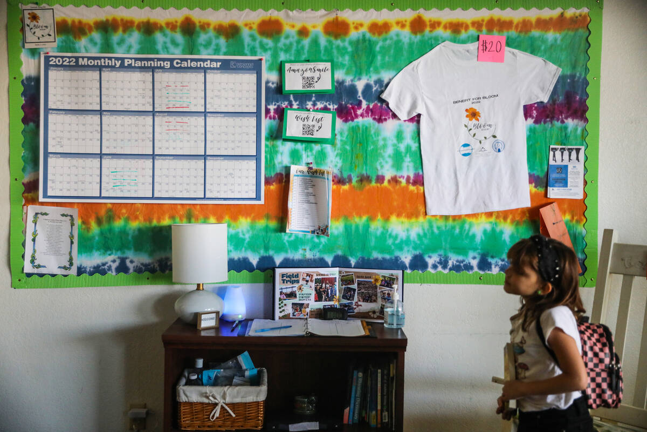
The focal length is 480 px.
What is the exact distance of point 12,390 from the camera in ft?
6.99

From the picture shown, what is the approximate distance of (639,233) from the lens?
2.13m

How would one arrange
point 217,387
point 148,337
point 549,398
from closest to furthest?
point 549,398, point 217,387, point 148,337

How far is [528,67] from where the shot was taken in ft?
6.91

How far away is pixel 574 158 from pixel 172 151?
177 centimetres

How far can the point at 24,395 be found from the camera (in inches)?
84.0

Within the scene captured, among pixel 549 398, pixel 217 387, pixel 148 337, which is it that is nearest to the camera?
pixel 549 398

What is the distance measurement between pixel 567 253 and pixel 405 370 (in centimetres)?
102

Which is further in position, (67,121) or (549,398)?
(67,121)

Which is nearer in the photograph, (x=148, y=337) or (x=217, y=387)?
(x=217, y=387)

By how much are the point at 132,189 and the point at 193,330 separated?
0.69 m

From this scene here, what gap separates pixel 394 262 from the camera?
6.97ft

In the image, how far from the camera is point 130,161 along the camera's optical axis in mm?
2094

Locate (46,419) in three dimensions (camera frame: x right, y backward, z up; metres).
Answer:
(-1.23, -2.14, -0.91)

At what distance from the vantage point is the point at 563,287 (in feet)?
4.54

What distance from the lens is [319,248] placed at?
2.12 meters

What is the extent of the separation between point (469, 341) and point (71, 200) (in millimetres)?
1863

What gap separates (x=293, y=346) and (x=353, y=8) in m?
1.45

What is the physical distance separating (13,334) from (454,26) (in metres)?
2.38

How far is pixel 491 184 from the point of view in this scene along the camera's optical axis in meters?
2.12

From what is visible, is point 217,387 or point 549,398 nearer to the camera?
point 549,398

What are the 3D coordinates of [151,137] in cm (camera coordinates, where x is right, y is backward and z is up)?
(-75, -210, 34)

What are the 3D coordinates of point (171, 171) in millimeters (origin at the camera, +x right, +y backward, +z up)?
(-666, -2100, 192)
